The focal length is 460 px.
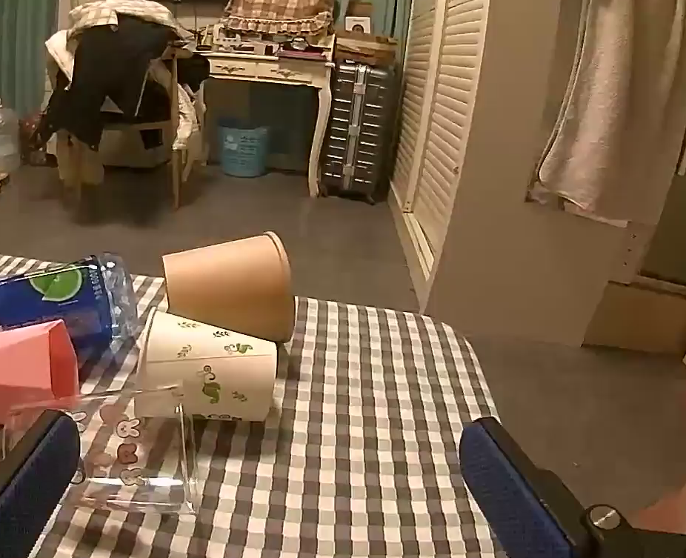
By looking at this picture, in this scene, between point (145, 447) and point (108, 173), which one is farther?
point (108, 173)

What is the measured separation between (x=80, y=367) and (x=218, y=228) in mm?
1589

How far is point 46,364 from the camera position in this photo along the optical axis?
20.5cm

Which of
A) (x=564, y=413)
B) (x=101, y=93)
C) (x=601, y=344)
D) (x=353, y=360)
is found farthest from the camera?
(x=601, y=344)

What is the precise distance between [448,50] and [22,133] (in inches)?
93.71

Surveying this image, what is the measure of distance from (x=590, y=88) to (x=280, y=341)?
1130mm

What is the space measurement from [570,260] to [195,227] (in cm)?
140.5

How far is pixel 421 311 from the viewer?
1.43 metres

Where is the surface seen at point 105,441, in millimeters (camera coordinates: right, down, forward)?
(-103, 73, 173)

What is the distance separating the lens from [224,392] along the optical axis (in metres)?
0.25

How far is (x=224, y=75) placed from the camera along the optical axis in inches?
79.71

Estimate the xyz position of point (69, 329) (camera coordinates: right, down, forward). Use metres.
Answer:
(-0.182, 0.034, 0.266)

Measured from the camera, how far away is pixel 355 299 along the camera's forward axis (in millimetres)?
1493

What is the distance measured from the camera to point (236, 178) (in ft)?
7.89

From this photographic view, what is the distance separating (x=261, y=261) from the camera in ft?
1.03

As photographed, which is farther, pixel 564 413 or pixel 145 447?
pixel 564 413

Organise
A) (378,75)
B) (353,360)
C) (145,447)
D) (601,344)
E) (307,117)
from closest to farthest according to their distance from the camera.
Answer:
(145,447)
(353,360)
(601,344)
(378,75)
(307,117)

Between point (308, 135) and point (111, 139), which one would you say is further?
point (308, 135)

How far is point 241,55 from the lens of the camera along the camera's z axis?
2.00 metres

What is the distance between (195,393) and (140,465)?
6.9cm

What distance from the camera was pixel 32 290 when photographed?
0.834 ft

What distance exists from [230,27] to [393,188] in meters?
1.23

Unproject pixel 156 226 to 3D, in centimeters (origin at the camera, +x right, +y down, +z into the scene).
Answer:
(-74.5, -21.6, 172.4)
